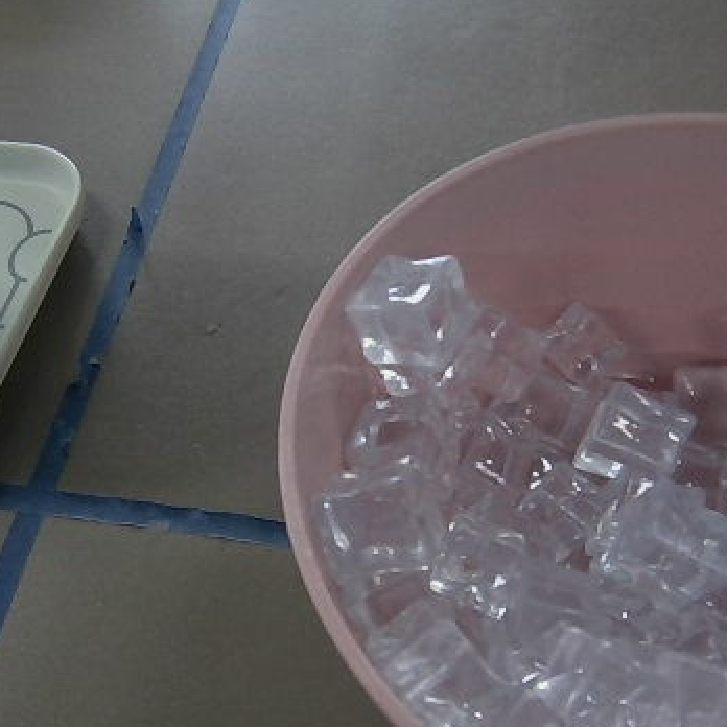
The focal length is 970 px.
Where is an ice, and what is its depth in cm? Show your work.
Position in the image: (636, 435)
Endpoints: (592, 421), (676, 459)
Apparent size = sqrt((676 - 592)**2 + (459 - 421)**2) = 92 px
Actual size ~ 2.4 cm
Depth = focal length * actual size / apparent size = 970 * 2.4 / 92 = 25.3 cm
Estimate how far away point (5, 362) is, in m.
0.35
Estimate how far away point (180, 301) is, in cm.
36.9
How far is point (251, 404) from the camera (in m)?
0.34
